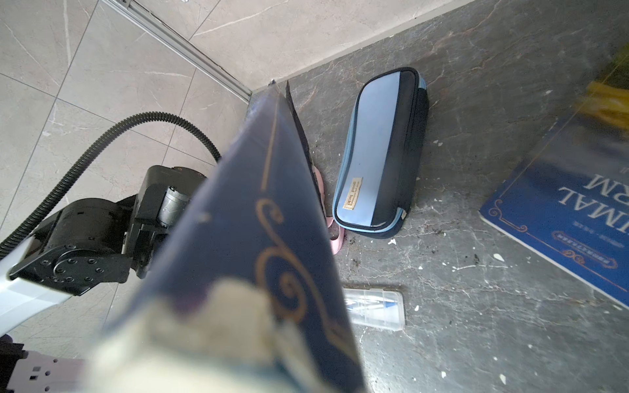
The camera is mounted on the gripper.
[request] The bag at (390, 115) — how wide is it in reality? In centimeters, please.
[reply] 11.6 centimeters.
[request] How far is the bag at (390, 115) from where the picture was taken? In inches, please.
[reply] 12.8 inches.
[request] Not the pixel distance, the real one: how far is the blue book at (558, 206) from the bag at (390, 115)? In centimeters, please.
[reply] 20.2 centimeters.
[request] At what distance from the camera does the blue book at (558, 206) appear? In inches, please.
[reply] 8.0 inches.
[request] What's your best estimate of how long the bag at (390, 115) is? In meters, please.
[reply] 0.239 meters.
